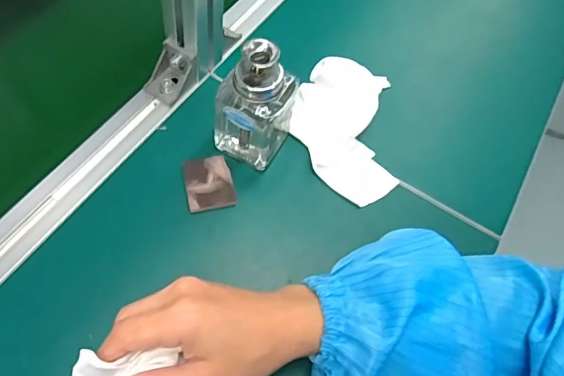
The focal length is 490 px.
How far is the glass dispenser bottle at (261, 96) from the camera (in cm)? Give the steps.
Edge pixels: (278, 46), (224, 154)
Real span ≈ 9.7 cm
Apparent span = √((278 - 224)² + (154 - 46)²) = 121 px
Depth = focal length × real span / apparent span = 490 × 9.7 / 121 = 39.3 cm
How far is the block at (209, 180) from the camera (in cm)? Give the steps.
Edge pixels: (203, 158), (213, 210)
Real span ≈ 4.5 cm
Apparent span = √((213 - 203)² + (210 - 158)²) = 53 px
Depth = focal length × real span / apparent span = 490 × 4.5 / 53 = 41.6 cm
